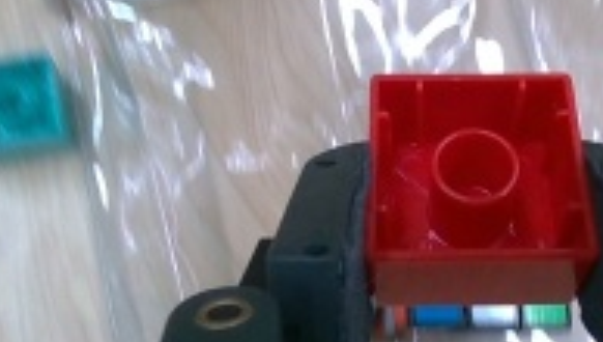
The camera's distance to the spot at pixel column 380, row 1 comes out to 11.7in.
Of the spot at pixel column 79, row 293 and the spot at pixel column 396, row 122, the more distant from the viewpoint is the spot at pixel column 79, row 293.
In camera coordinates, the spot at pixel column 355, row 107 has a depth of 11.2in.
The distance between the lens and the spot at pixel column 324, row 272 is 2.8in.
The camera sees the spot at pixel column 160, row 287 at a depth of 10.2in.
The range from the camera to the spot at pixel column 271, row 51 is 11.3in.
